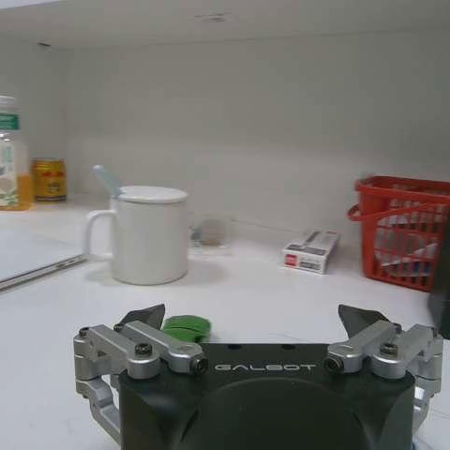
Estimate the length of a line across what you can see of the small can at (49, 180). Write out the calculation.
True size ≈ 8.7 cm
Edge pixels: (49, 158), (49, 201)
Apparent size = 201 − 158 = 43 px
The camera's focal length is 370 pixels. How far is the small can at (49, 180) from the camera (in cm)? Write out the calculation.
Depth = focal length × true size ÷ apparent size = 370 × 8.7 ÷ 43 = 74.9 cm
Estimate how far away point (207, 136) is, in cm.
71.0
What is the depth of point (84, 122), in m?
0.857
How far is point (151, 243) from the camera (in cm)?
39.8
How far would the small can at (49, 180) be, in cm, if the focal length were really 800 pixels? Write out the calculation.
Depth = focal length × true size ÷ apparent size = 800 × 8.7 ÷ 43 = 161.9 cm
